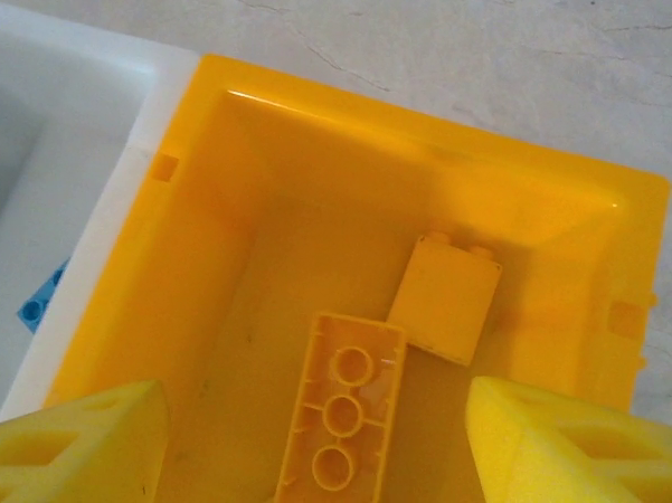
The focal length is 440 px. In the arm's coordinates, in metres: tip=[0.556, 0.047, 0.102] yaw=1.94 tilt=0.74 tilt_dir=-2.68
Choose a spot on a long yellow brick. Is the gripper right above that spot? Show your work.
Long yellow brick: at (342, 415)
Spot straight below the gripper: (328, 387)
Error right in the image ≈ 0.004 m
Error up in the image ≈ -0.009 m
Image right, in the arm's axes = (cos(yaw), sin(yaw)) = (cos(1.94), sin(1.94)) = (-0.361, 0.933)
Image up, in the arm's axes = (-sin(yaw), cos(yaw)) = (-0.933, -0.361)
Move = error right * image right + error up * image up = 0.004 * (-0.361, 0.933) + (-0.009) * (-0.933, -0.361) = (0.007, 0.007) m
Goal = tip + move = (0.556, 0.047) + (0.007, 0.007) = (0.563, 0.054) m
Length of the move = sqrt(0.007^2 + 0.007^2) = 0.010 m
Lined up (within 0.02 m)? 0.010 < 0.02, so yes
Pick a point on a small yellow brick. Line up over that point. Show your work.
Small yellow brick: at (447, 295)
Spot straight below the gripper: (328, 387)
Error right in the image ≈ 0.042 m
Error up in the image ≈ 0.030 m
Image right, in the arm's axes = (cos(yaw), sin(yaw)) = (cos(1.94), sin(1.94)) = (-0.361, 0.933)
Image up, in the arm's axes = (-sin(yaw), cos(yaw)) = (-0.933, -0.361)
Move = error right * image right + error up * image up = 0.042 * (-0.361, 0.933) + 0.030 * (-0.933, -0.361) = (-0.043, 0.028) m
Goal = tip + move = (0.556, 0.047) + (-0.043, 0.028) = (0.513, 0.075) m
Length of the move = sqrt((-0.043)^2 + 0.028^2) = 0.051 m
Lined up to begin with (within 0.02 m)? 0.051 >= 0.02, so no
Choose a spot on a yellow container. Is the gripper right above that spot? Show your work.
Yellow container: at (192, 247)
Spot straight below the gripper: (328, 387)
Error right in the image ≈ -0.037 m
Error up in the image ≈ 0.040 m
Image right, in the arm's axes = (cos(yaw), sin(yaw)) = (cos(1.94), sin(1.94)) = (-0.361, 0.933)
Image up, in the arm's axes = (-sin(yaw), cos(yaw)) = (-0.933, -0.361)
Move = error right * image right + error up * image up = -0.037 * (-0.361, 0.933) + 0.040 * (-0.933, -0.361) = (-0.024, -0.049) m
Goal = tip + move = (0.556, 0.047) + (-0.024, -0.049) = (0.532, -0.002) m
Length of the move = sqrt((-0.024)^2 + (-0.049)^2) = 0.055 m
Lined up (within 0.02 m)? 0.055 >= 0.02, so no
